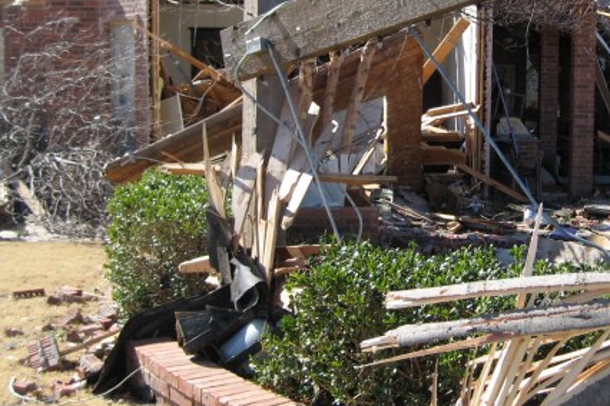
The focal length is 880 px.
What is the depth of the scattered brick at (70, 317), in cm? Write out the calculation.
Edge pixels: (58, 324), (85, 319)
Actual size ~ 21.9 cm
Size in pixels = sqrt((85 - 58)**2 + (324 - 319)**2) = 27 px
Distance = focal length * actual size / size in pixels = 880 * 21.9 / 27 = 713.8 cm
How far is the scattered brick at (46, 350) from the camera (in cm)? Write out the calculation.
Edge pixels: (44, 335), (44, 370)
Actual size ~ 24.9 cm
Size in pixels = 370 - 335 = 35 px
Distance = focal length * actual size / size in pixels = 880 * 24.9 / 35 = 626.1 cm
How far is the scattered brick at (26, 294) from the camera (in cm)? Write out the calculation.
Edge pixels: (11, 295), (45, 292)
Actual size ~ 31.0 cm
Size in pixels = sqrt((45 - 11)**2 + (295 - 292)**2) = 34 px
Distance = focal length * actual size / size in pixels = 880 * 31.0 / 34 = 802.4 cm
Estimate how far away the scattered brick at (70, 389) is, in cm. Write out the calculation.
Edge pixels: (52, 395), (85, 381)
Actual size ~ 22.4 cm
Size in pixels = sqrt((85 - 52)**2 + (395 - 381)**2) = 36 px
Distance = focal length * actual size / size in pixels = 880 * 22.4 / 36 = 547.6 cm
